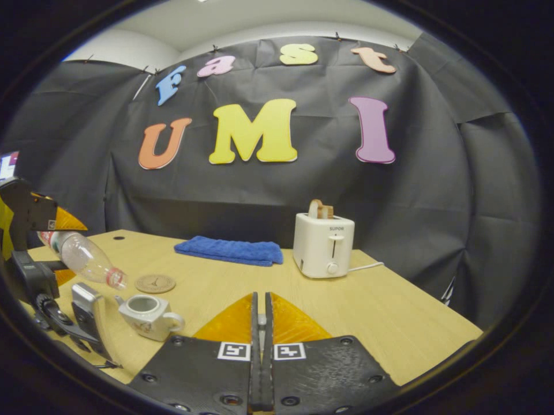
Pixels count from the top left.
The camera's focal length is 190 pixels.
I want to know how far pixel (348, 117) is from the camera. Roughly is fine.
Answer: 0.57 m
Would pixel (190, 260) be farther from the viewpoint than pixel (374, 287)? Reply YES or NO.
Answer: YES
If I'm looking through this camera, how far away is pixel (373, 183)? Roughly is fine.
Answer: 0.58 m
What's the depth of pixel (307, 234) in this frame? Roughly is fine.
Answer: 0.44 m
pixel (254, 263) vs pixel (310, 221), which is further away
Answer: pixel (254, 263)
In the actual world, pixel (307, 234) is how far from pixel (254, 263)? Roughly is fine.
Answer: 0.19 m
